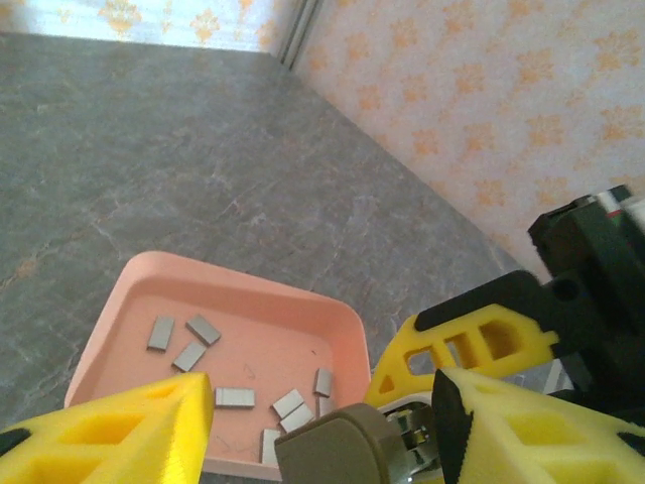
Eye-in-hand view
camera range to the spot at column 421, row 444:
11.0 cm
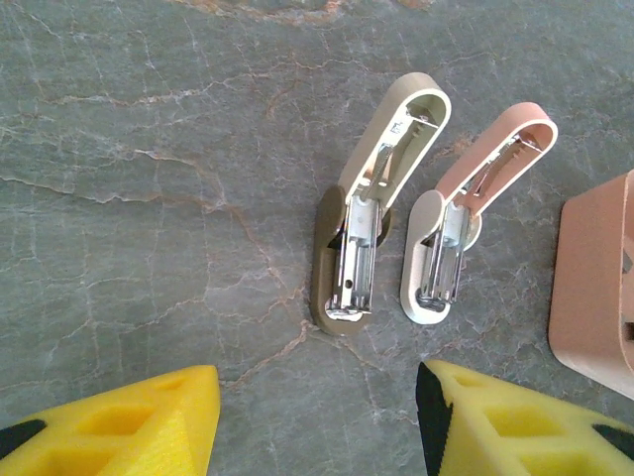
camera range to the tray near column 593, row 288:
21.8 cm
